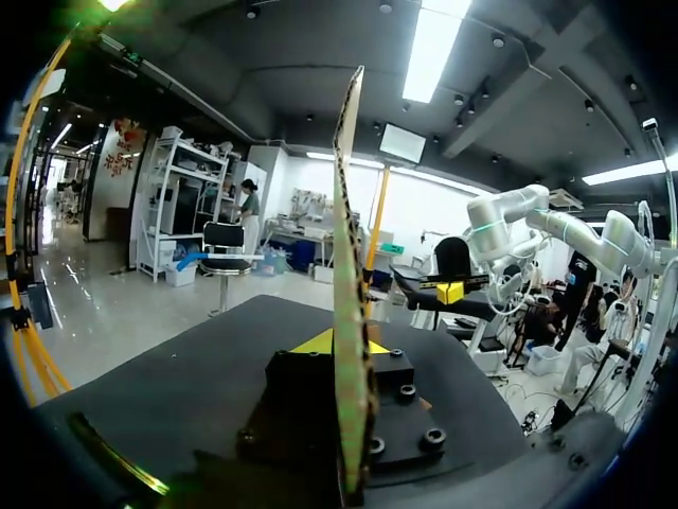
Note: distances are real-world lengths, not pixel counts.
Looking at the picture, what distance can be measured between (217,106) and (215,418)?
4.214m

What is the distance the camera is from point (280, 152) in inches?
180.99

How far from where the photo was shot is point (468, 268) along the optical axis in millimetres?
372

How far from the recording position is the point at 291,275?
4.089 meters

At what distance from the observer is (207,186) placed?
316.9cm

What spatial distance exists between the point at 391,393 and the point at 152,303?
246.2 cm

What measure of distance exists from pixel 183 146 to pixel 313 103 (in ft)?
8.881

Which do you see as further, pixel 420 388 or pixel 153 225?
pixel 153 225

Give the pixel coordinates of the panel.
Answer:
[346, 265]

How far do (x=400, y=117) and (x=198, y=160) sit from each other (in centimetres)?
361.7

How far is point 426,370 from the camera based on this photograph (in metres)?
0.421

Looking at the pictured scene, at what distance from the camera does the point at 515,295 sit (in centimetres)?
157.5

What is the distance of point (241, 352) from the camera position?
373 millimetres

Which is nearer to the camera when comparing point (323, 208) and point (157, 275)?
point (157, 275)

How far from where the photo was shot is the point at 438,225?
4519 millimetres

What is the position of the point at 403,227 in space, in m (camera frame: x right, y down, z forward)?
(1.318, -0.449, 4.602)

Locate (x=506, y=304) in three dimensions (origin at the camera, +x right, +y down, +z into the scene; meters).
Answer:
(1.468, 0.497, 1.535)

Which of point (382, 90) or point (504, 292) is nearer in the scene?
point (504, 292)
